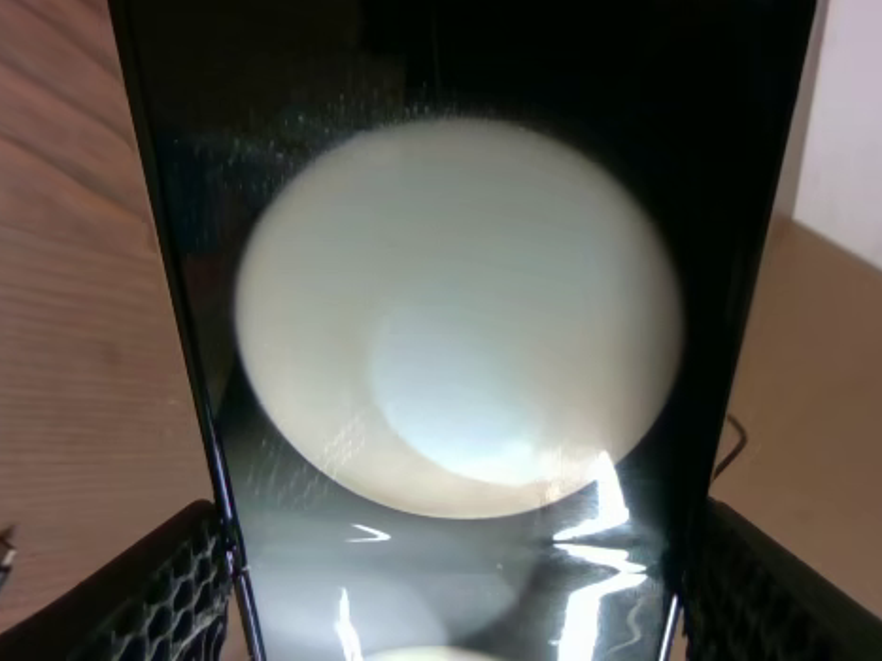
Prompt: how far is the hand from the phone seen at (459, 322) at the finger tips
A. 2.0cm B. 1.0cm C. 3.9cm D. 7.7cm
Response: C

